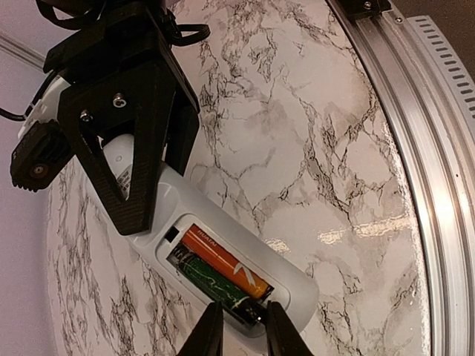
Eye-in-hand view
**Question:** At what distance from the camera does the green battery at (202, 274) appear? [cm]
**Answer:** 10.2 centimetres, roughly.

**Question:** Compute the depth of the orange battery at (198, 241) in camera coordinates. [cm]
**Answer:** Its depth is about 10.5 centimetres.

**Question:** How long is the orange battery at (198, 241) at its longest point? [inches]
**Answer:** It's 1.7 inches long.

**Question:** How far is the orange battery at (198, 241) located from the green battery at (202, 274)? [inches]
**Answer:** They're about 0.6 inches apart.

